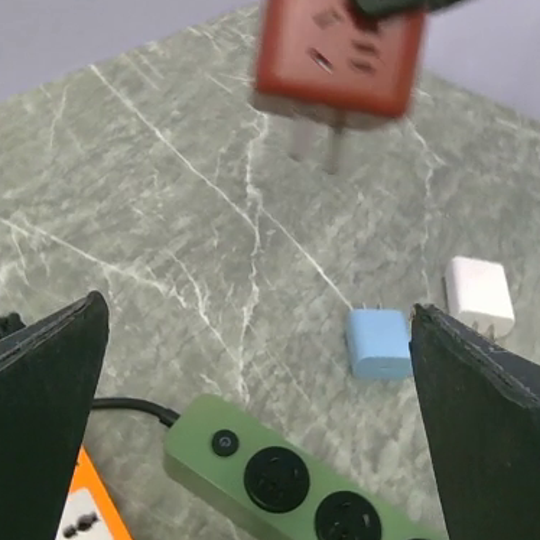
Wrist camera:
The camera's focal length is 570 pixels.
Query: If a banner gradually covered the image from the top down, which of the white adapter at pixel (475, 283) or the green power strip would be hidden first?
A. the green power strip
B. the white adapter
Result: B
Query: Would a robot be mistaken if it reported that the white adapter appears left of the blue plug in the camera image?
A. yes
B. no
Result: A
Query: Stretching a string straight from the camera to each, which of the white adapter or the orange plastic socket block at pixel (325, 55) needs less string?
A. the white adapter
B. the orange plastic socket block
Result: B
Query: For someone behind the camera facing the same way, is the white adapter on their right-hand side?
A. yes
B. no
Result: A
Query: First claim: the white adapter is closer to the camera than the orange plastic socket block at pixel (325, 55). Second claim: the orange plastic socket block at pixel (325, 55) is closer to the camera than the white adapter. Which should be accepted, the second claim or the first claim?
A. the second claim
B. the first claim
Result: A
Query: Seen through the back of a slide of this image, which side holds the blue plug, right or left?
A. left
B. right
Result: A
